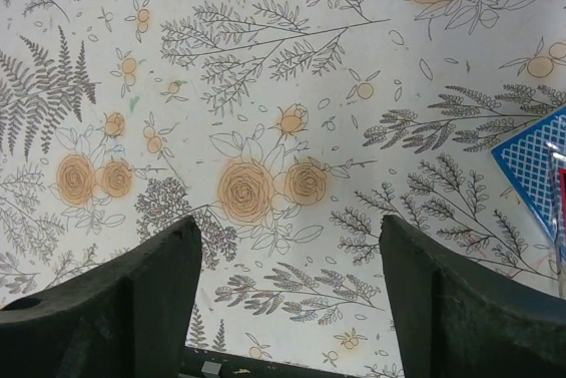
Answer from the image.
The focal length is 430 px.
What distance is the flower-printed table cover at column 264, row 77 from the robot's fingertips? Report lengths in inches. About 5.7 in from the flower-printed table cover at column 264, row 77.
